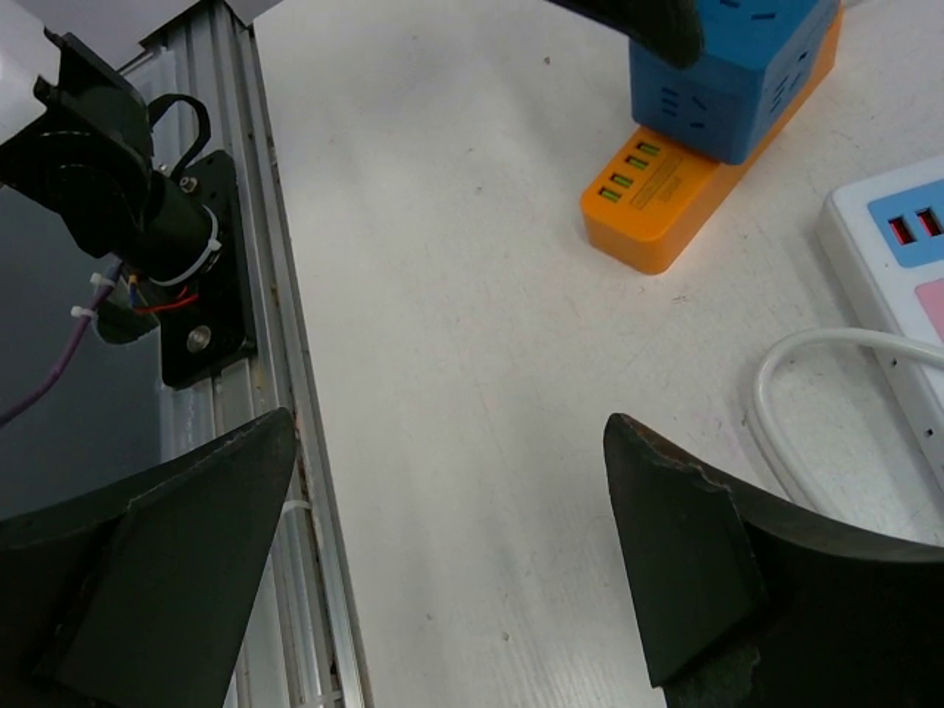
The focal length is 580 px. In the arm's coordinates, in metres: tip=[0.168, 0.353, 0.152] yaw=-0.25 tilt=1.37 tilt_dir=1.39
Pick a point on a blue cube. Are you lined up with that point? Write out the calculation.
Blue cube: at (719, 103)
Spot straight below the gripper: (560, 526)
Gap right in the picture ~ 0.092 m
Gap up in the picture ~ 0.143 m
Picture right, in the arm's axes = (cos(yaw), sin(yaw)) = (cos(-0.25), sin(-0.25)) = (0.969, -0.247)
Picture up, in the arm's axes = (-sin(yaw), cos(yaw)) = (0.247, 0.969)
Move = gap right * picture right + gap up * picture up = 0.092 * (0.969, -0.247) + 0.143 * (0.247, 0.969) = (0.124, 0.116) m
Target = tip + move = (0.168, 0.353) + (0.124, 0.116) = (0.292, 0.469) m
Length of the move = sqrt(0.124**2 + 0.116**2) = 0.170 m
Lined up (within 0.02 m)? 0.170 >= 0.02, so no
